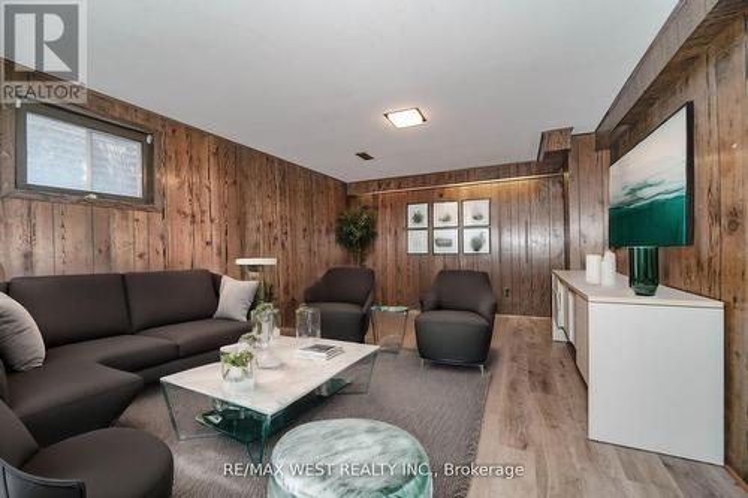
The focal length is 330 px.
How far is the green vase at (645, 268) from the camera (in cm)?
194.8
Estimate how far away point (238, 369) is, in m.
1.704
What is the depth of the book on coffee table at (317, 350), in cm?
225.3
